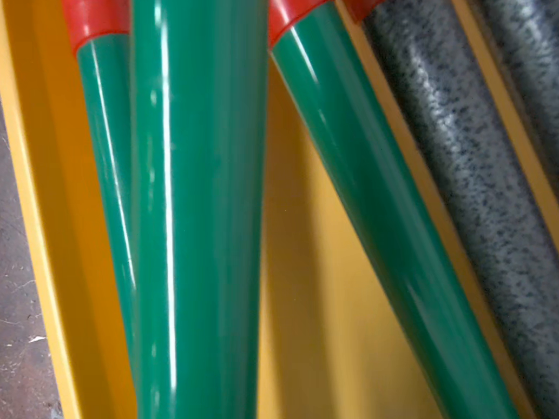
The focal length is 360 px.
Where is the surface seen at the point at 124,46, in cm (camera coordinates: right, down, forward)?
(-4.5, -4.4, 10.3)

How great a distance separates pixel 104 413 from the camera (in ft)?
0.392

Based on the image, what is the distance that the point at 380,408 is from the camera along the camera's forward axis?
7.05 inches

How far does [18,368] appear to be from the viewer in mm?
176

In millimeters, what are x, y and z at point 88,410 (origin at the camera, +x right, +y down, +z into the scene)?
(-67, 67, 113)

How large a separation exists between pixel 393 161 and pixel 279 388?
0.378ft

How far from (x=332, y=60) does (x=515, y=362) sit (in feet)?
0.369

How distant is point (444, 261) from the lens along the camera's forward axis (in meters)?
0.129

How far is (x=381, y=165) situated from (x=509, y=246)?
0.145 ft

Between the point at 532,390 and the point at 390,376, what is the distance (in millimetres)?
53

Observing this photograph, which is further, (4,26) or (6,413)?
(6,413)

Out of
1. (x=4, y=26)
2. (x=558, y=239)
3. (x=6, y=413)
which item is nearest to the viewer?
(x=4, y=26)

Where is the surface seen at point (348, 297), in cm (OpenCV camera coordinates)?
(3.0, 4.0, 18.3)

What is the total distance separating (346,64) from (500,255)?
0.072 metres

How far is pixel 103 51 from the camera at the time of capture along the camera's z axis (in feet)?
0.329

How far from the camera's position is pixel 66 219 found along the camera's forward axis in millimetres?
126

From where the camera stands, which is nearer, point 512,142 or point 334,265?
point 512,142

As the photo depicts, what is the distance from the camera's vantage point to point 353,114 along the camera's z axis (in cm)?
12.0

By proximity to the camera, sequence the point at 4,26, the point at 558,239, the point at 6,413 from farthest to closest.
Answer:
the point at 6,413 → the point at 558,239 → the point at 4,26

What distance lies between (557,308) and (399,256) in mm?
48

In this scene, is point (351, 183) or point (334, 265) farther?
point (334, 265)

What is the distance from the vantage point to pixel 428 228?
127mm

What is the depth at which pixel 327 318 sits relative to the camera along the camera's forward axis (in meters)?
0.182
